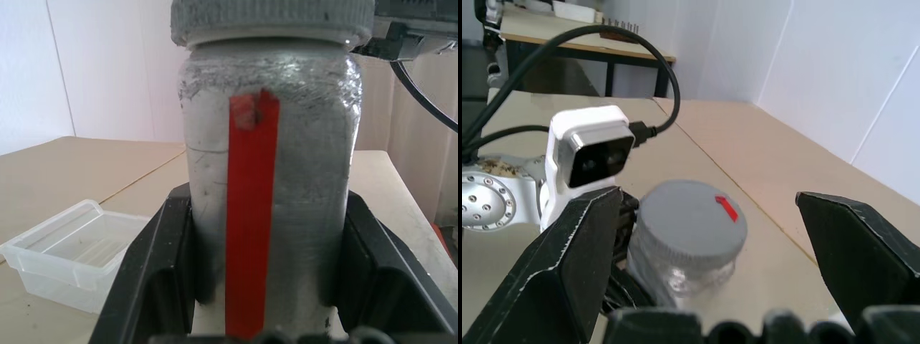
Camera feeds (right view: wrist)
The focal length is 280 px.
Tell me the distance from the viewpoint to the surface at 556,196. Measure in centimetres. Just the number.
18.9
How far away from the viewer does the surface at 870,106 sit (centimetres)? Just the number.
65.4
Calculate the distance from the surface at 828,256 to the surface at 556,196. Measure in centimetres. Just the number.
16.8
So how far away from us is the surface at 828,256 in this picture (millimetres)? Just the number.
82
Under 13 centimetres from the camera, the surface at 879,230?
yes
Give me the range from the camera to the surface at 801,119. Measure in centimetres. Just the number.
81.0
